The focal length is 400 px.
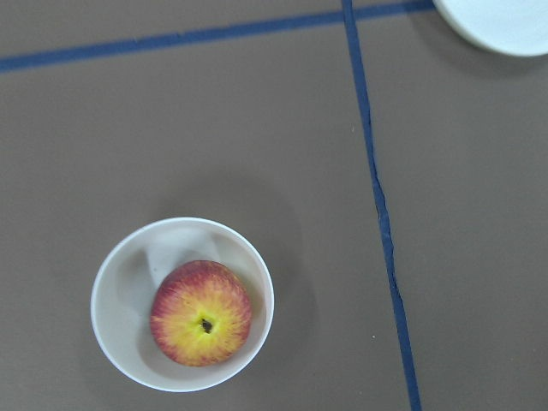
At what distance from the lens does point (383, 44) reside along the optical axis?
343mm

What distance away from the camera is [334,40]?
0.349 metres

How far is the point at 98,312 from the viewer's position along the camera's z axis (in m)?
0.269

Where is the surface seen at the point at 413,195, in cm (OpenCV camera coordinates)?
(12.1, -1.0, 34.6)

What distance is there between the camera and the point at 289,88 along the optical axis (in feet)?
1.145

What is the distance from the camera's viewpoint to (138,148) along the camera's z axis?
0.334 metres

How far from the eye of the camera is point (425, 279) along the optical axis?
0.344m

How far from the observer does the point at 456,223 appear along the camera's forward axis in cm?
35.5

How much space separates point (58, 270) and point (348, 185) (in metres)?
0.254

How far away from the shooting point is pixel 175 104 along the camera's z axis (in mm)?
336

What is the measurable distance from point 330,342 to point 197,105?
23.2 cm

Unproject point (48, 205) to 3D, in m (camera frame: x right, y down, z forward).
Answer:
(-0.185, -0.002, 0.325)

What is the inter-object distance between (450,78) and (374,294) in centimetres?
20.6

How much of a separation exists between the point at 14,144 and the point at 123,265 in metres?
0.143

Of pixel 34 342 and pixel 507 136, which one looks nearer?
pixel 34 342

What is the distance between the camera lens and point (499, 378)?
0.349 m

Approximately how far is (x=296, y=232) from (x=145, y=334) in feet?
0.478

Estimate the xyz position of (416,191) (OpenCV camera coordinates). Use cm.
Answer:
(12.4, -1.4, 34.5)

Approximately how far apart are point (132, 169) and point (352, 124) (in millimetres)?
195
